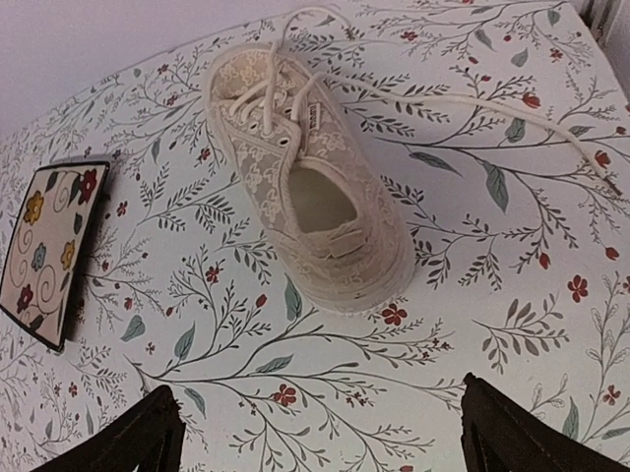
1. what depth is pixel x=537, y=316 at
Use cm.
17.7 centimeters
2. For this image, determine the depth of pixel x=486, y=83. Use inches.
9.2 inches
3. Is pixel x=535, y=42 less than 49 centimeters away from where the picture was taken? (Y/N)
Y
